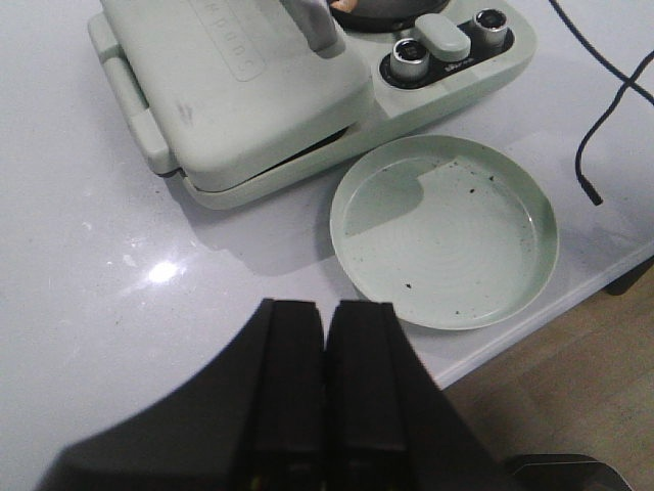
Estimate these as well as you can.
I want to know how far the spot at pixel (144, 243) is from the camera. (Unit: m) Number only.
0.437
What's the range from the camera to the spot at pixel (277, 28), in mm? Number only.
397
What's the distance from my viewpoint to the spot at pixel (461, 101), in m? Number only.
0.459
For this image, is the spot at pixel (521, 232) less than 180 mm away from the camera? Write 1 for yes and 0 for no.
0
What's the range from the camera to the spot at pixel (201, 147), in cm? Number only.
36.4
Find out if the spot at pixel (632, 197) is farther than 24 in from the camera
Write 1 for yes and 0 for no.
0
